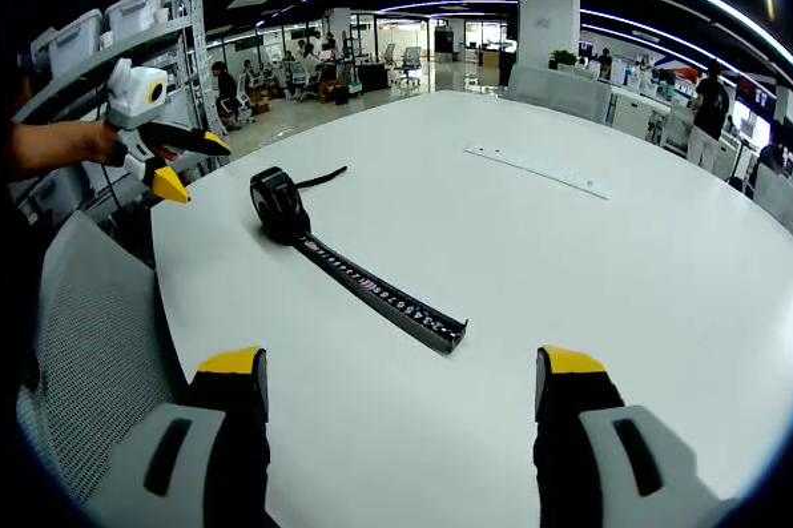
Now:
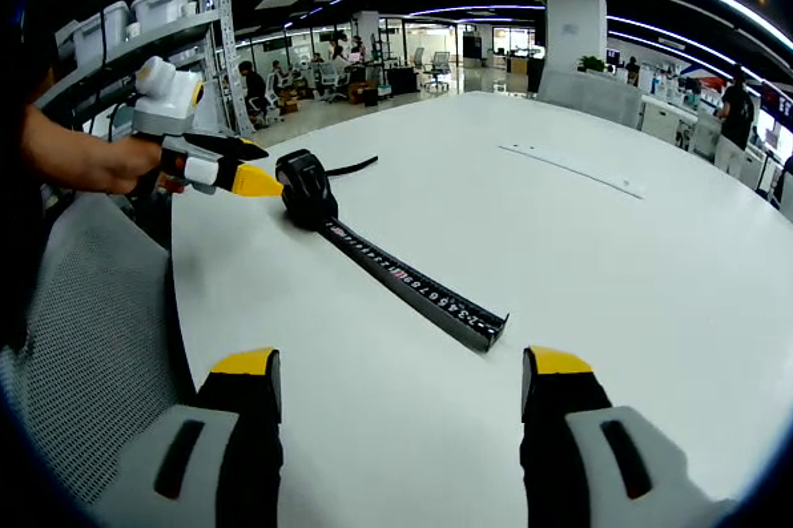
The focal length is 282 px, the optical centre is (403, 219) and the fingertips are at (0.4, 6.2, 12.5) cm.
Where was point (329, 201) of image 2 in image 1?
[301, 216]
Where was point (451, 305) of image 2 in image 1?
[417, 312]
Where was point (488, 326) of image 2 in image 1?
[450, 330]
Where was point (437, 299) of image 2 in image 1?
[403, 308]
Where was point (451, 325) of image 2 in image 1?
[417, 330]
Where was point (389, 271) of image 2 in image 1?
[359, 283]
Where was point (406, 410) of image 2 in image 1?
[381, 408]
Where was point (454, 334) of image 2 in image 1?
[420, 338]
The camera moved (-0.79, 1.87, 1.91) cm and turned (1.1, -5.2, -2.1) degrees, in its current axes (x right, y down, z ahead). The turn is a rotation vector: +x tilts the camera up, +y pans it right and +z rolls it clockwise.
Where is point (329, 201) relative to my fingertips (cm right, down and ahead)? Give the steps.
Match in image 1: (301, 216)
Lens distortion: small
Corrected for the turn = (301, 216) rotated by (-1.1, 5.2, 2.1) degrees = (329, 218)
Disparity in y = 218 - 201 = 17 px
Pixels from centre = 218 - 219 = -1 px
Depth = (focal length * move down - pixels from centre * move ahead) / disparity = (282 * 1.87 - (-1) * 1.91) / 17 = (527.34 - (-1.91)) / 17 = 529.25 / 17 = 31.1 cm
Right of the camera ~ -8.4 cm
Down from the camera ~ -2.1 cm
Offset = (right, down, depth) - fingertips = (-8.4, -2.1, 31.1) - (0.4, 6.2, 12.5) = (-8.8, -8.3, 18.6) cm
If I closed now, would that point be between the fingertips? no
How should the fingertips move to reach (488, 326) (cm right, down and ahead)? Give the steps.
Match in image 1: (450, 330)
Lens distortion: too large to triangulate
Depth ~ 18.6 cm
Right of the camera ~ 6.1 cm
Down from the camera ~ 7.7 cm
Offset = (right, down, depth) - fingertips = (6.1, 7.7, 18.6) - (0.4, 6.2, 12.5) = (5.7, 1.5, 6.1) cm
If I closed now, would that point be between the fingertips? no
